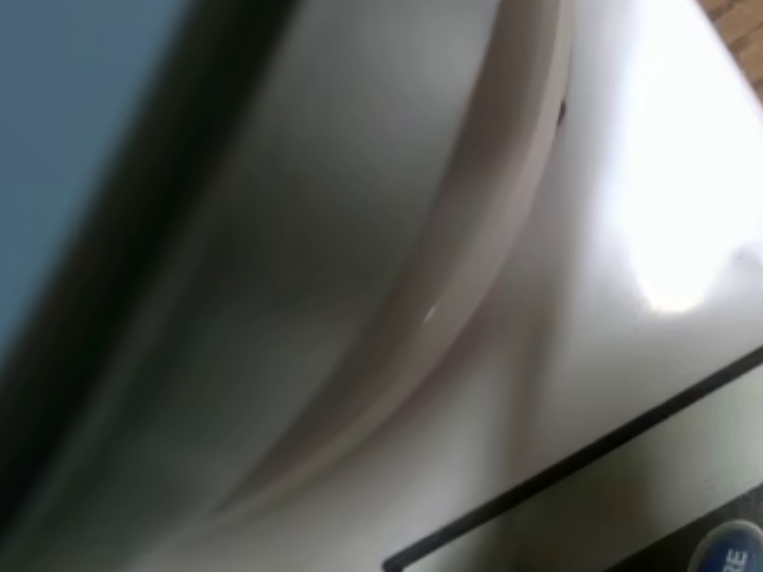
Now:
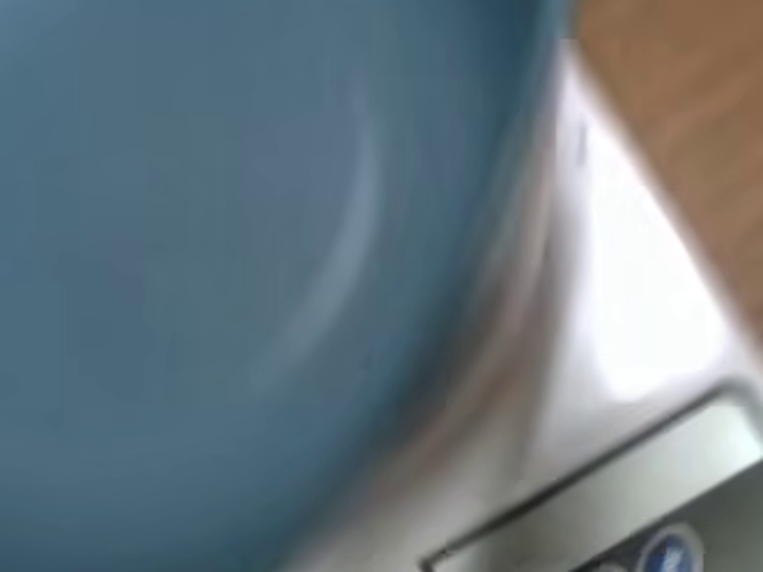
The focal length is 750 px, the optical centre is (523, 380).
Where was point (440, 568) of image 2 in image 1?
[411, 571]
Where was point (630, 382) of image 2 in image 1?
[681, 315]
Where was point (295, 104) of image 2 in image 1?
out of view
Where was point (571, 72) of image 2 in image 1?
out of view
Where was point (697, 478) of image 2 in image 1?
out of view
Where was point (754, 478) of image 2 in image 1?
out of view
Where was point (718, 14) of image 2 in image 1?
out of view
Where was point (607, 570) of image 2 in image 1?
out of view
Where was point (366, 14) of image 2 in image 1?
out of view
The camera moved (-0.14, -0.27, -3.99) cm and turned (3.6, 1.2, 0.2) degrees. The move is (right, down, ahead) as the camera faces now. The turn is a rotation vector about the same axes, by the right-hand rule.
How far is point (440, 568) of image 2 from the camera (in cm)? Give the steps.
Match in image 1: (411, 571)
Lens distortion: small
Corrected for the turn = (411, 571) rotated by (-3.6, -1.2, -0.2) degrees = (393, 623)
Shift in y = 623 - 568 = 55 px
Pixels from centre = 623 - 380 = 243 px
Depth = (focal length * move down - pixels from centre * move ahead) / shift = (750 * (-0.27) - 243 * (-3.99)) / 55 = (-202.5 - (-969.57)) / 55 = 767.07 / 55 = 13.9 cm
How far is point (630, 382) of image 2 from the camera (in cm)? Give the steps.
Match in image 1: (681, 315)
Lens distortion: small
Corrected for the turn = (681, 315) rotated by (-3.6, -1.2, -0.2) degrees = (664, 362)
Shift in x = 664 - 630 = 34 px
Pixels from centre = 664 - 523 = 141 px
Depth = (focal length * move right - pixels from centre * move ahead) / shift = (750 * (-0.14) - 141 * (-3.99)) / 34 = (-105 - (-562.59)) / 34 = 457.59 / 34 = 13.5 cm
